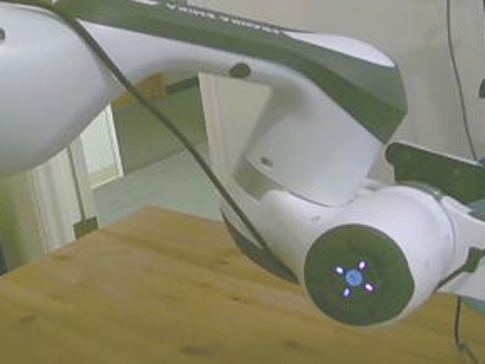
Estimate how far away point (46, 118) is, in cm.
38.9
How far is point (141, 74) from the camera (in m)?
0.411
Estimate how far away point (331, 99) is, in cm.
45.2
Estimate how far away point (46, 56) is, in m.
0.383
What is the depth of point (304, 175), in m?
0.467
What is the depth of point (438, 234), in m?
0.468
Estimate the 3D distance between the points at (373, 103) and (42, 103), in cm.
21.9
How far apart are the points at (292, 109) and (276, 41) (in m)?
0.054
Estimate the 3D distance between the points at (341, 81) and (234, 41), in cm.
8.0
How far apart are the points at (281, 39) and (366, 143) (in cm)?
9.7
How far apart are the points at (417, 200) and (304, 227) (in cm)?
11.6
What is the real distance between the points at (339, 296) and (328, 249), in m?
0.032
